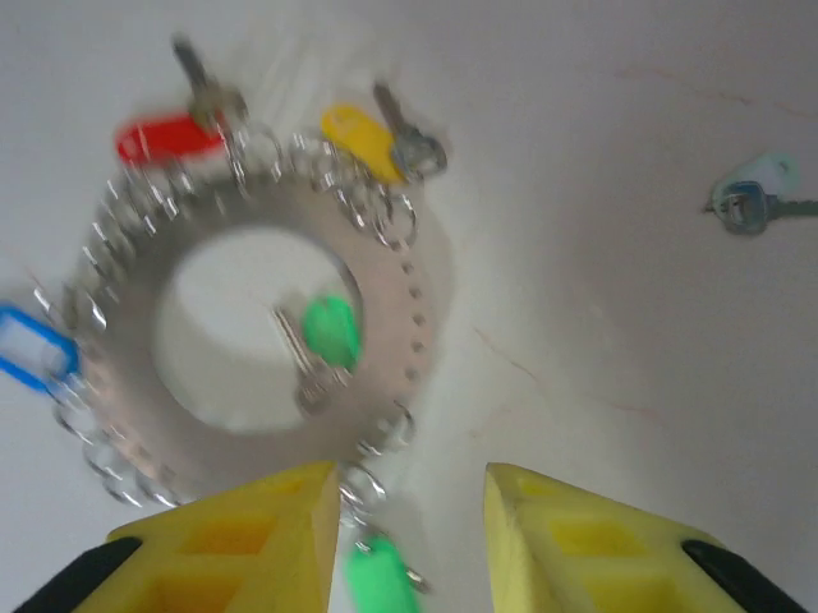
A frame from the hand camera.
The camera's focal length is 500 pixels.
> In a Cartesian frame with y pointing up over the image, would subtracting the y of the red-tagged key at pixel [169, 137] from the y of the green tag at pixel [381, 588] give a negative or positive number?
negative
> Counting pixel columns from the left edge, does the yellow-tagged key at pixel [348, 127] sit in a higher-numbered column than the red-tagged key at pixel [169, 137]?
yes
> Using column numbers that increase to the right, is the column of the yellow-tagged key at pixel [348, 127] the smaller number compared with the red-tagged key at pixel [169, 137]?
no
